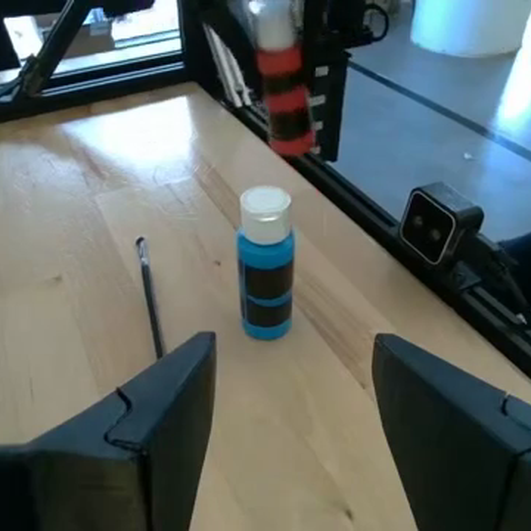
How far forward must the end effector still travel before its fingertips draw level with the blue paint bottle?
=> 15.2 centimetres
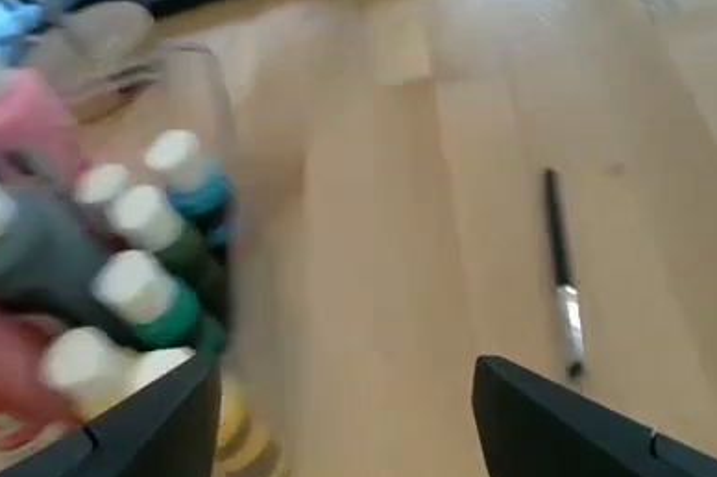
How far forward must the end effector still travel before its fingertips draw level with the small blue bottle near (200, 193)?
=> 21.2 centimetres
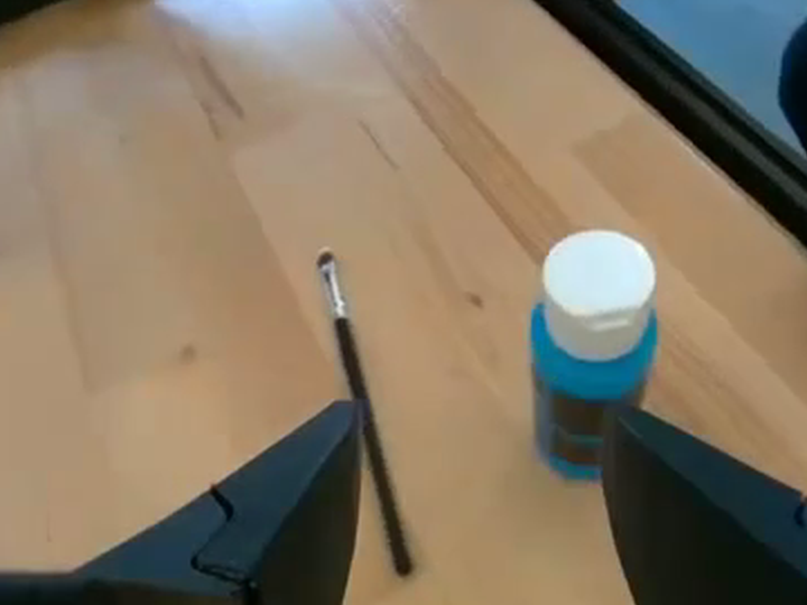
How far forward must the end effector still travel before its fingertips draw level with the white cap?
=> 7.1 centimetres
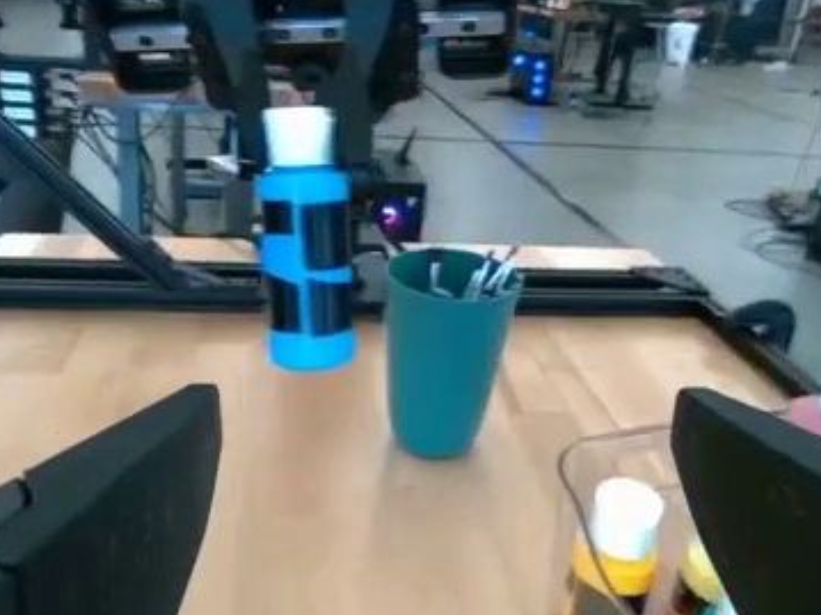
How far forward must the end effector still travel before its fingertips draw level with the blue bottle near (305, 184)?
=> 17.0 centimetres
